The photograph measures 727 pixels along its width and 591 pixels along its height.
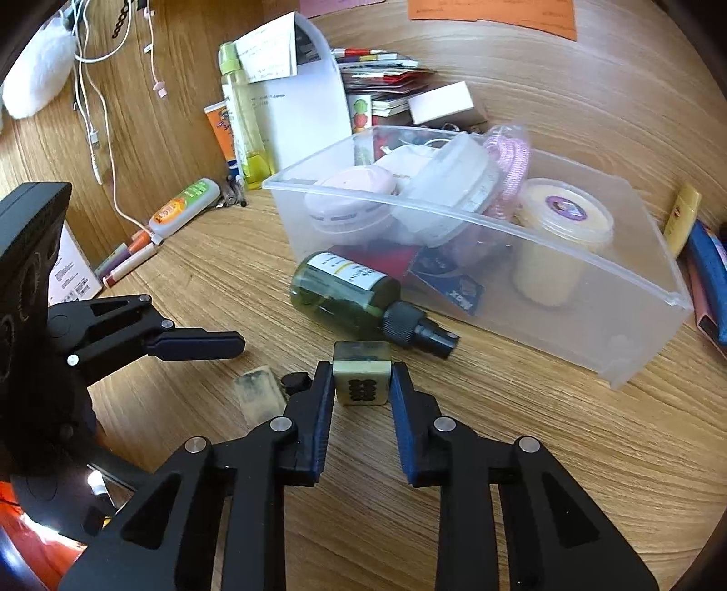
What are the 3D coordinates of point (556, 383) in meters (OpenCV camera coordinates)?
(0.113, 0.046, 0.127)

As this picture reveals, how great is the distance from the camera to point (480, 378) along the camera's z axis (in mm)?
139

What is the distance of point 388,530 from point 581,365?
140 millimetres

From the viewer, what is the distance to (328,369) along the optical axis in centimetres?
11.4

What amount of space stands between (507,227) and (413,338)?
0.07 meters

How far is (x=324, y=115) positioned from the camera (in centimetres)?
26.3

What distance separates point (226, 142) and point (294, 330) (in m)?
0.35

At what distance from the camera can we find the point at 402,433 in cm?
8.3

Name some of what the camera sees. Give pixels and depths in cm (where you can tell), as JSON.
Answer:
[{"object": "green spray bottle", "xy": [350, 298], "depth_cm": 13.8}, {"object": "mahjong tile", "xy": [362, 384], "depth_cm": 11.9}, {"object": "table", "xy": [473, 405], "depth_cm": 12.9}, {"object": "yellow tub", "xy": [551, 273], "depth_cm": 10.3}, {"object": "clear plastic bin", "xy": [590, 313]}]

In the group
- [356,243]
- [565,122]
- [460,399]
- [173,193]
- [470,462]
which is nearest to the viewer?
[470,462]

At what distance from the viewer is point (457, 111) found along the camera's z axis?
0.23m

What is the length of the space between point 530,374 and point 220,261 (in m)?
0.27

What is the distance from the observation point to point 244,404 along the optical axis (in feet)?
0.43

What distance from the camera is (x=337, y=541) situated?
0.296 ft

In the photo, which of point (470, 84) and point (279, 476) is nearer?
point (279, 476)

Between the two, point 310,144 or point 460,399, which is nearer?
point 460,399

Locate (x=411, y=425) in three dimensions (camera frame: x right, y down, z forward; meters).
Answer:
(0.016, 0.038, 0.080)

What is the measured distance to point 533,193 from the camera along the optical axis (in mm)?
140
